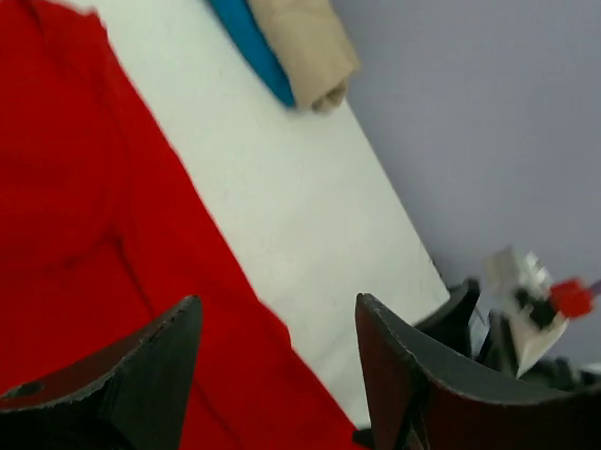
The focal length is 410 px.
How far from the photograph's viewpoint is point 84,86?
399 millimetres

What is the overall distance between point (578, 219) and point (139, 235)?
0.691 m

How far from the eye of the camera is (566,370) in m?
0.293

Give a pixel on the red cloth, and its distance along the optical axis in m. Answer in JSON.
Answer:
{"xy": [74, 218], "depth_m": 0.344}

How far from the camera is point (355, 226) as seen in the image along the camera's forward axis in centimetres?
65.3

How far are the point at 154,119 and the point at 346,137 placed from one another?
37.2cm

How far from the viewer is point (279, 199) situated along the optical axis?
55.0 cm

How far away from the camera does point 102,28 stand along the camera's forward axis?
43.4 centimetres

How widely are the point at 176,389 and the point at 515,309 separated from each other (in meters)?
0.226

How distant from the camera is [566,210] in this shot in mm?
692

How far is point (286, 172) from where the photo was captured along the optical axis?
580 mm

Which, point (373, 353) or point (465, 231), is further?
point (465, 231)

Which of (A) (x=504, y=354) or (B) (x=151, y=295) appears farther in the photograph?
(B) (x=151, y=295)

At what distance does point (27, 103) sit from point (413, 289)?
598 mm

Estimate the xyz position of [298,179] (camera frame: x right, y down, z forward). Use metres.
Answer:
(-0.002, -0.065, 0.594)

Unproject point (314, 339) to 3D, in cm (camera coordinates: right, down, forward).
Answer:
(1.8, 14.2, 50.6)

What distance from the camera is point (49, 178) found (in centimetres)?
34.4

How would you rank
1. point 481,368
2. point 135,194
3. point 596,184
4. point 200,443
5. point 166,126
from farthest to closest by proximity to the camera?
1. point 596,184
2. point 166,126
3. point 135,194
4. point 200,443
5. point 481,368
